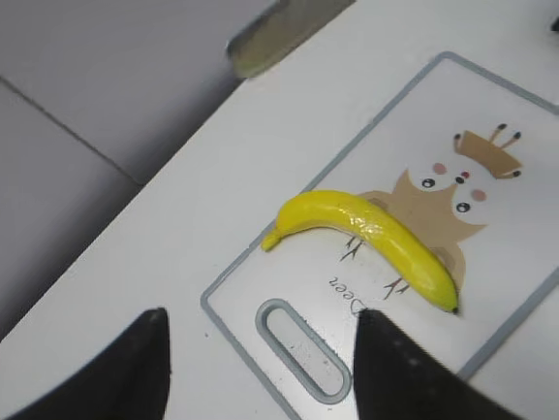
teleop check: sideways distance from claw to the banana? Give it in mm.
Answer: right by 83
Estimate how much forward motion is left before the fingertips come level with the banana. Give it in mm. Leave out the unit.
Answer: 306
